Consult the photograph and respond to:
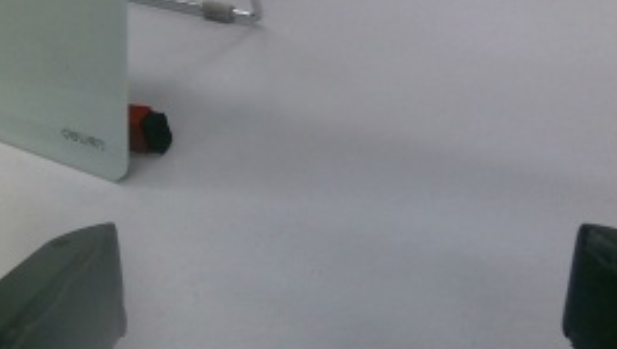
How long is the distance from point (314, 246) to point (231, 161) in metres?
0.06

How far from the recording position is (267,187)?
7.87 inches

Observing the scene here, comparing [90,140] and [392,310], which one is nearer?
[392,310]

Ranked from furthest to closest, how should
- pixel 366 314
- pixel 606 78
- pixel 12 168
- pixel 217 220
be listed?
pixel 606 78 > pixel 12 168 > pixel 217 220 > pixel 366 314

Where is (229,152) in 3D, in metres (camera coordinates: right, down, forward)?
(-0.033, -0.009, 0.217)

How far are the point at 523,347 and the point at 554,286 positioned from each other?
0.03 meters

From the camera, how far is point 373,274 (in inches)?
6.60

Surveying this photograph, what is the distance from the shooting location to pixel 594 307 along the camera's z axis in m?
0.08

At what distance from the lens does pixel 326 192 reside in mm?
197

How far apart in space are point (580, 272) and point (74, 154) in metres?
0.19

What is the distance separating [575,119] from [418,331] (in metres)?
0.14

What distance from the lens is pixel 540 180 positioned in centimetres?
20.2

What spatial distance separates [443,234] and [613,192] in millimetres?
71

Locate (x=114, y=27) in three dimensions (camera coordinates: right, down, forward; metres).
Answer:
(-0.067, -0.050, 0.178)

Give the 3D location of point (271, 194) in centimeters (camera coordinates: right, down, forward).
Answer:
(-1.4, 0.8, 19.7)

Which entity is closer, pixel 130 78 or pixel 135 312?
pixel 135 312

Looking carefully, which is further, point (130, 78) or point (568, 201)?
point (130, 78)

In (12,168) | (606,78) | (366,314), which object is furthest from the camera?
(606,78)

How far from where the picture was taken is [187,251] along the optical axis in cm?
17.6

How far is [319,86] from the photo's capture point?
25.3 centimetres

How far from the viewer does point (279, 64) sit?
0.27m

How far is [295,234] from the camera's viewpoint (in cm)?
18.2
